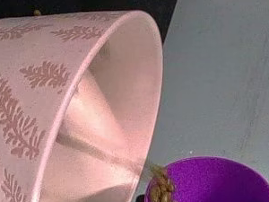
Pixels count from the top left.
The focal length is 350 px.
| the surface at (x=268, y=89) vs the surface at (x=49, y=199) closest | the surface at (x=49, y=199) |
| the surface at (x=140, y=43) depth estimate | 7.8 inches |
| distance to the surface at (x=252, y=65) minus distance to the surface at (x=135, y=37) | 22.0 inches |
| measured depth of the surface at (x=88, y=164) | 9.3 inches |
